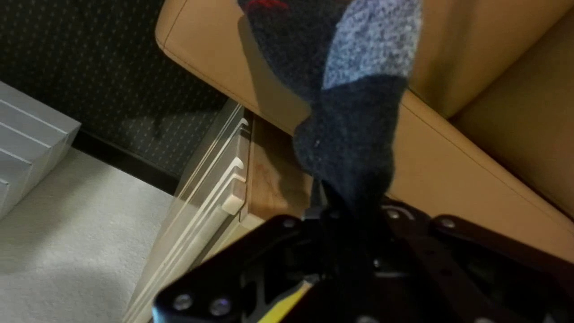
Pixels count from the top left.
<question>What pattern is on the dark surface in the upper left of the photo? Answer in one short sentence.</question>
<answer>It is covered in small, light dots.</answer>
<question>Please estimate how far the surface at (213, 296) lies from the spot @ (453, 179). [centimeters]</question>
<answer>40.4</answer>
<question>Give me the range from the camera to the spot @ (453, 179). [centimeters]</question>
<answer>41.8</answer>
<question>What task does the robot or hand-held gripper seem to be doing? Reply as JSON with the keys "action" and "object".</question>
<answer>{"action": "picking up or moving", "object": "sock"}</answer>
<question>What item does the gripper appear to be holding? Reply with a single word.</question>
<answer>Sock</answer>
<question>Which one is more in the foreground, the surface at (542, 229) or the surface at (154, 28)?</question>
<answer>surface at (542, 229)</answer>
